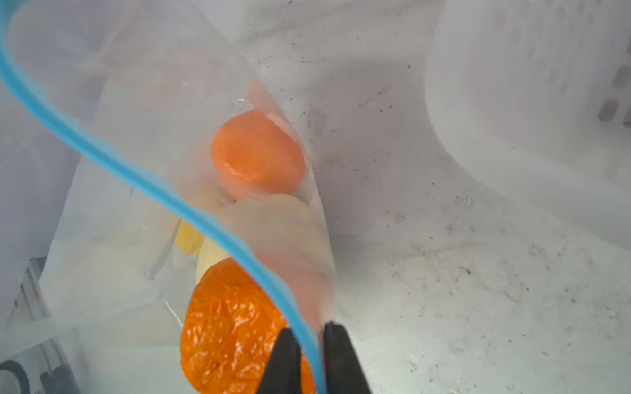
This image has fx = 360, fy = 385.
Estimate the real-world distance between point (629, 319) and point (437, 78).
14.2 centimetres.
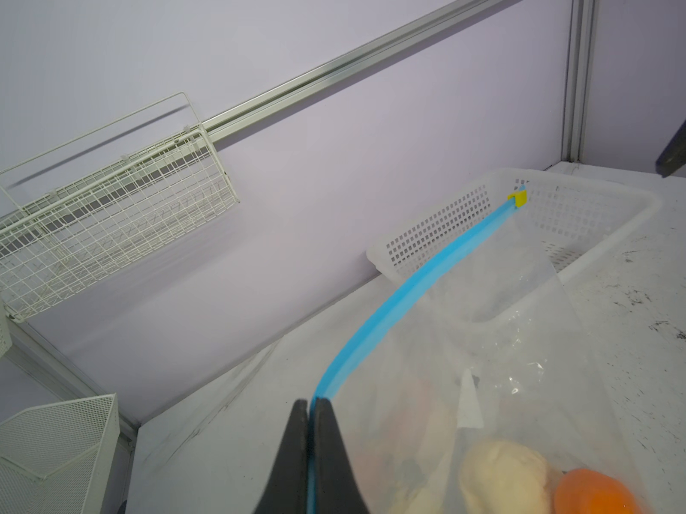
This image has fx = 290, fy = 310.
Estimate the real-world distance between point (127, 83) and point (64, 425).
41.5 centimetres.
